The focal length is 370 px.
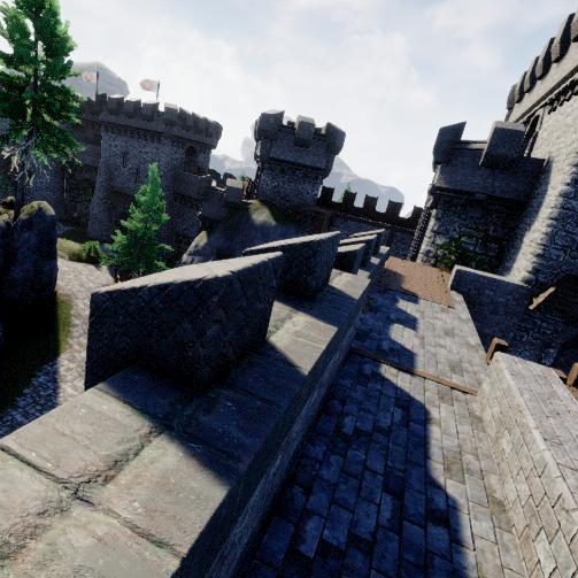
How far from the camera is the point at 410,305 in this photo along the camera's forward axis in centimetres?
1315

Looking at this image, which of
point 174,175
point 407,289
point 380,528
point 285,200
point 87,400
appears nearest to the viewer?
point 87,400

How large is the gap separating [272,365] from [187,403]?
1025 mm

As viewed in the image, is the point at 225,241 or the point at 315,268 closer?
the point at 315,268

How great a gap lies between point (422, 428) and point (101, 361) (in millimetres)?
5153

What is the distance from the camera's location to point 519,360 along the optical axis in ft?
23.7

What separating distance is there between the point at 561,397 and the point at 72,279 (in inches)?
1199

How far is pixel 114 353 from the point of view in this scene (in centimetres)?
311

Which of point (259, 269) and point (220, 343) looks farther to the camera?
point (259, 269)

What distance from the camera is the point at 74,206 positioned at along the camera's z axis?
51868 mm

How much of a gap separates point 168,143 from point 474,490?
146 ft

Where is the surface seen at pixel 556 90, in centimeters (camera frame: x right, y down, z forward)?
(1364, -1020, 1967)

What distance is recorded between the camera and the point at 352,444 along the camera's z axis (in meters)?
5.41

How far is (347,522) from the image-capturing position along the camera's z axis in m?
4.13

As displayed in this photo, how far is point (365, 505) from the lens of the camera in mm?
4419

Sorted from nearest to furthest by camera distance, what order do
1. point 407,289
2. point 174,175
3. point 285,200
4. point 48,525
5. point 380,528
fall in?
point 48,525, point 380,528, point 407,289, point 285,200, point 174,175

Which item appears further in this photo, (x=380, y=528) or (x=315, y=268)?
(x=315, y=268)

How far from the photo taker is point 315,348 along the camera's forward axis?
4134mm

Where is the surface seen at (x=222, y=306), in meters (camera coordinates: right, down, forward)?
(-0.51, 0.13, 2.76)

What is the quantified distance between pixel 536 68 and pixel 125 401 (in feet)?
99.5

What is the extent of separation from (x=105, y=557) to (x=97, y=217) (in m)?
51.3

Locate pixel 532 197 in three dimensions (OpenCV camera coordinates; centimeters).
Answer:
(1181, -449, 1869)

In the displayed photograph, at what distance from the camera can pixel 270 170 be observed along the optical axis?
30.1 metres
